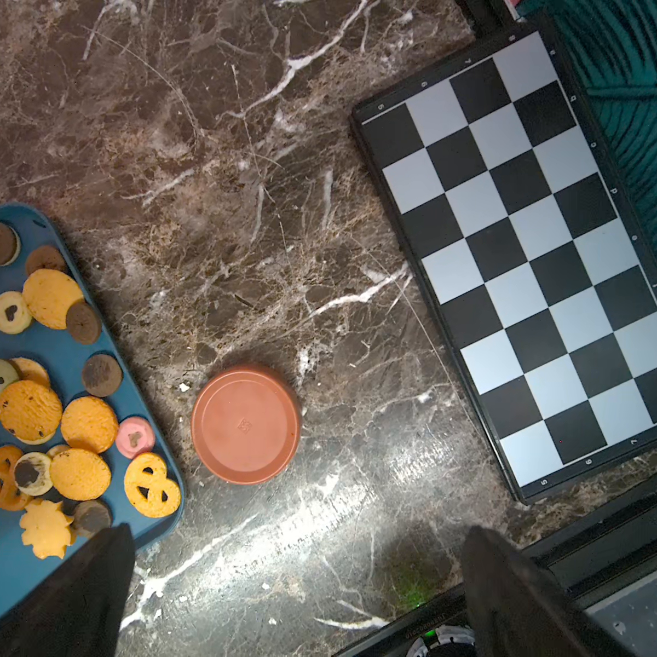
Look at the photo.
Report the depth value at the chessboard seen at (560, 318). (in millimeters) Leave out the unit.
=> 244
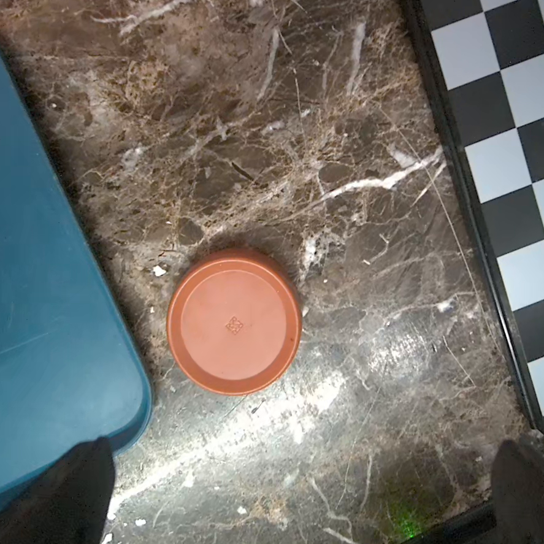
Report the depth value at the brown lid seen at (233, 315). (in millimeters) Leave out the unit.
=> 247
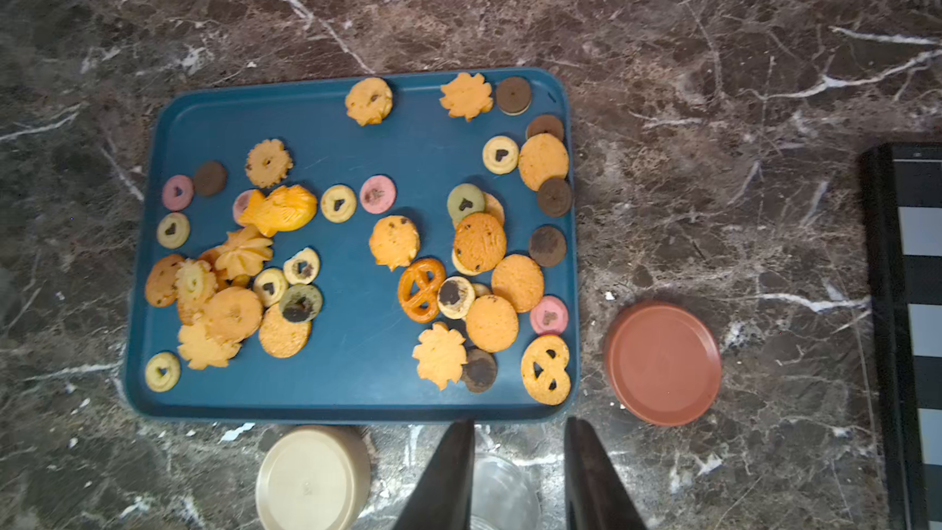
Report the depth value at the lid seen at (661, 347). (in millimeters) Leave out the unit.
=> 269
